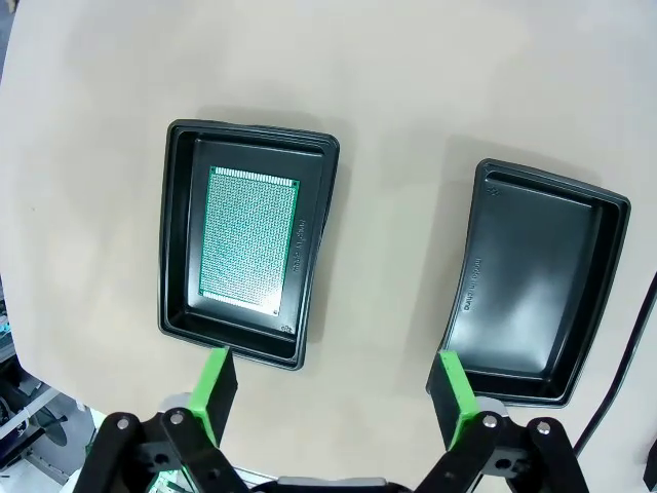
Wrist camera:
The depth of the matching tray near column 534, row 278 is 0.274 meters.
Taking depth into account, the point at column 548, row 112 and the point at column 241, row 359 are 0.353 meters apart.
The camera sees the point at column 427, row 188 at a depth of 0.274 meters.
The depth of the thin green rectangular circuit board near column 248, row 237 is 0.308 meters.
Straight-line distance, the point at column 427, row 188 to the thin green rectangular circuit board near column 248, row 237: 0.153 meters.
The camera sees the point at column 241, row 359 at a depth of 0.341 meters.
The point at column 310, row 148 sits 0.275 meters from the camera.
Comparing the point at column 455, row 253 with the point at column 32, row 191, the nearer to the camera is the point at column 455, row 253.
